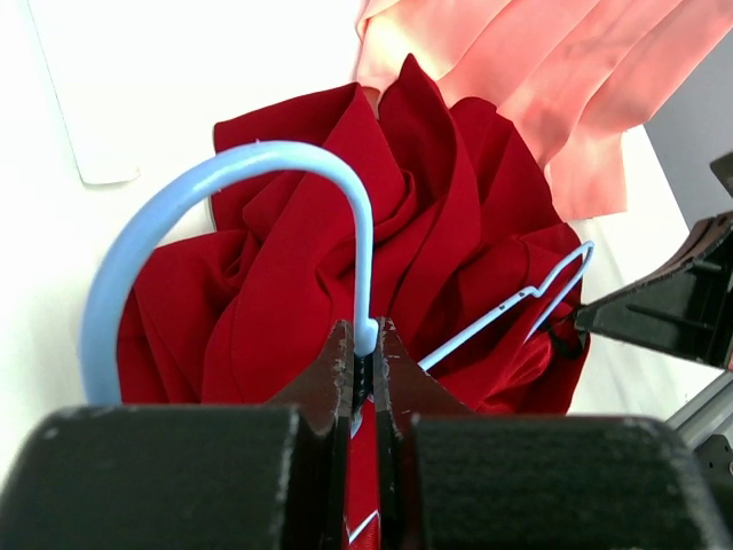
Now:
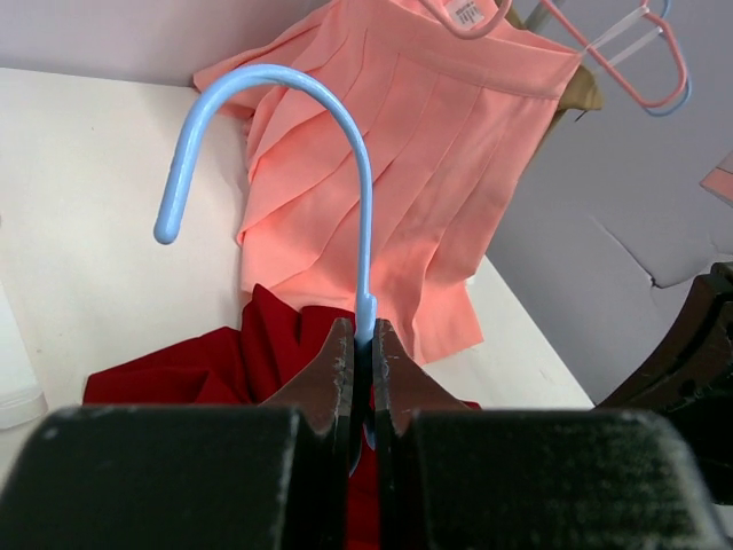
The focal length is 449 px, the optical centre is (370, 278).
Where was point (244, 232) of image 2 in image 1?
[368, 19]
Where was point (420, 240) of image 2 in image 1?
[590, 62]
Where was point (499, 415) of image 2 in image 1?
on the gripper
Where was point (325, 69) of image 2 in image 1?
out of view
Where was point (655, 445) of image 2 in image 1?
on the gripper
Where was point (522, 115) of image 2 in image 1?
out of view
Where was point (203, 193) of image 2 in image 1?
out of view
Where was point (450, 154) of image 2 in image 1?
out of view
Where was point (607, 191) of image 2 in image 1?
out of view
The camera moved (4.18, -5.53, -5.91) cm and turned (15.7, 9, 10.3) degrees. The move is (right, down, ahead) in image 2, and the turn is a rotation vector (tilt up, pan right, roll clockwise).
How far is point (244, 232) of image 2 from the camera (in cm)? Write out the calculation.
Match in image 1: (368, 19)
Lens distortion: small
Without the rotation = (368, 19) rotated by (-15.7, -9, -10.3) degrees = (269, 170)
Parallax in y = 170 - 232 = -62 px
Pixels from centre = 170 - 278 = -108 px
Depth = (focal length * move down - pixels from centre * move ahead) / parallax = (449 * (-5.53) - (-108) * (-5.91)) / (-62) = (-2482.97 - 638.28) / (-62) = -3121.25 / (-62) = 50.3 cm
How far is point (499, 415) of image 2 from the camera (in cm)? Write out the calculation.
Match in image 1: it moves with the camera, so can't triangulate
Depth ~ 3.5 cm
